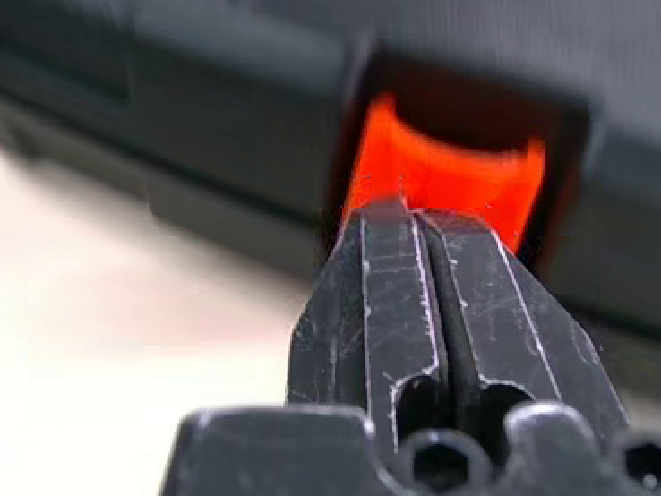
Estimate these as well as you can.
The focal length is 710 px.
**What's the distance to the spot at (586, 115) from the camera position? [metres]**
0.103 metres.

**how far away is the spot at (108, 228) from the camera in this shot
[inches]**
6.3 inches.

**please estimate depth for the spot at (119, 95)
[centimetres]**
12.5 centimetres.

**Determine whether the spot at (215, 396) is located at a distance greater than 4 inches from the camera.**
Yes.

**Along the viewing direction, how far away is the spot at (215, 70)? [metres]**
0.112 metres.

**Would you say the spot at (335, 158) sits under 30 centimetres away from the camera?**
Yes.

